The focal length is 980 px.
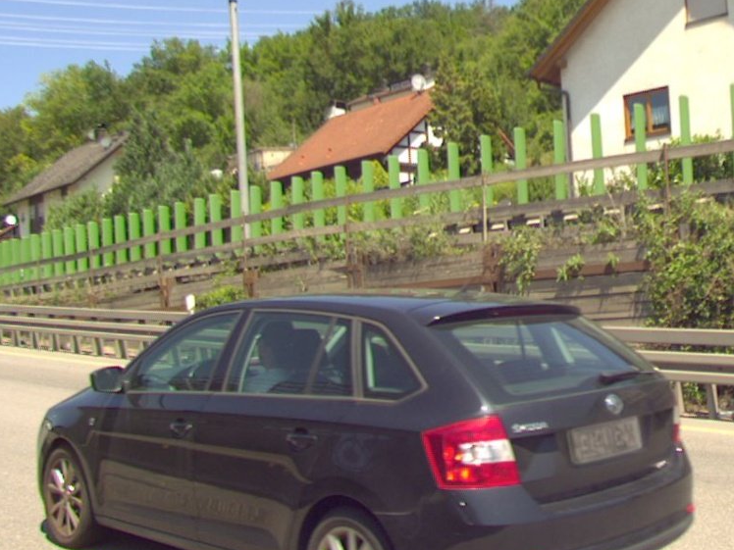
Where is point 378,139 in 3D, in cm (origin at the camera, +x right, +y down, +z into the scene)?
(76, -648, 4858)

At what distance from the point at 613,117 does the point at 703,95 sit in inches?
109

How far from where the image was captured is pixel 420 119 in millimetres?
47621

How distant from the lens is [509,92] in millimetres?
65996

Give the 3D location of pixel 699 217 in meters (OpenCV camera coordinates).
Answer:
(3.88, -0.65, 10.96)

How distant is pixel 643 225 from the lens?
11.7 meters

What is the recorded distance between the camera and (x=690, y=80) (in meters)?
25.1

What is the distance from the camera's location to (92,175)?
78.5m

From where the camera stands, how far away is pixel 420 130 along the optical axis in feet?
157

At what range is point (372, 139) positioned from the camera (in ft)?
161

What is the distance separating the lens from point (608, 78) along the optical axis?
2696cm

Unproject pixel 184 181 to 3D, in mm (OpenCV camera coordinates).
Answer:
(-6218, -3233, 35970)

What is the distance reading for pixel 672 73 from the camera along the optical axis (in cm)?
2547

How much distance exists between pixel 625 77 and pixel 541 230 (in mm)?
15183
